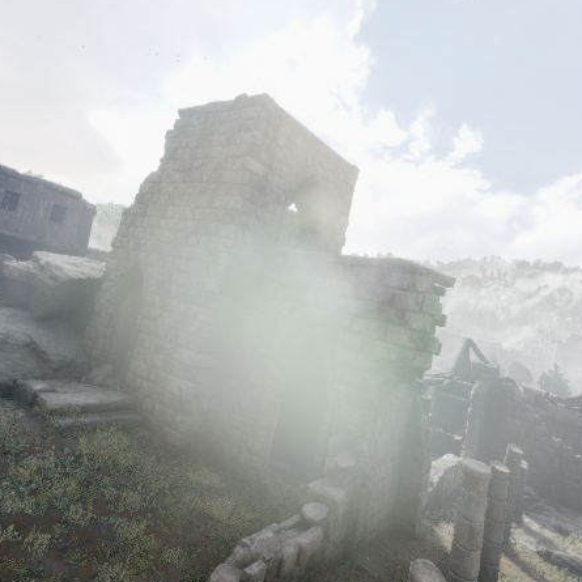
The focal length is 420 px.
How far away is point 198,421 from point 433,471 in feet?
33.1

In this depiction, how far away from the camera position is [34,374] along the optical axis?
1364 cm

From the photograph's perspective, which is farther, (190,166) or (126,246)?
(126,246)

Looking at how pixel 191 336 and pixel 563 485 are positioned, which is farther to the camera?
pixel 563 485

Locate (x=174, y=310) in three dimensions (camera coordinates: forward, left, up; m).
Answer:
(13.08, 3.44, -0.51)

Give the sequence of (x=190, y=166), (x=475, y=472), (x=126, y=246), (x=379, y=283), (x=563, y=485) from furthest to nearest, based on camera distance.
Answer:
(x=563, y=485) → (x=126, y=246) → (x=190, y=166) → (x=379, y=283) → (x=475, y=472)

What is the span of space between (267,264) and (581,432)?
79.6 feet

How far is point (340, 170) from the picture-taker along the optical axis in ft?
52.4

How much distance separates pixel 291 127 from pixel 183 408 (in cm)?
913

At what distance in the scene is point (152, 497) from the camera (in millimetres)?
9372

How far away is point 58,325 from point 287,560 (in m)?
12.2

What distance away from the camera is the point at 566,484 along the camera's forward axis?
806 inches

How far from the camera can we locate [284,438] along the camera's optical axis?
1515cm

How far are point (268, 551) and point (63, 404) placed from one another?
7118 millimetres

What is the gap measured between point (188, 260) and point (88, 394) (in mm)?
4645

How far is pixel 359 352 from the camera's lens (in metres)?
10.3

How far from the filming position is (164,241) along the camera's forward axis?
14.0 m

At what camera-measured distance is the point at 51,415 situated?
11.6 m

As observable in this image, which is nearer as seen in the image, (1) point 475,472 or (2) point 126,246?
(1) point 475,472

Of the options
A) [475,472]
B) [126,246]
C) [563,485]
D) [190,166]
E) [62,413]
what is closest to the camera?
[475,472]

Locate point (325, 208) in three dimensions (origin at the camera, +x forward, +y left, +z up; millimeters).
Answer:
(15551, -1321, 3172)

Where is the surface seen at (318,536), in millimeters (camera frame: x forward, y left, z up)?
(8499, -569, -4595)

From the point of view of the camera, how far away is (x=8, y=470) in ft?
28.5
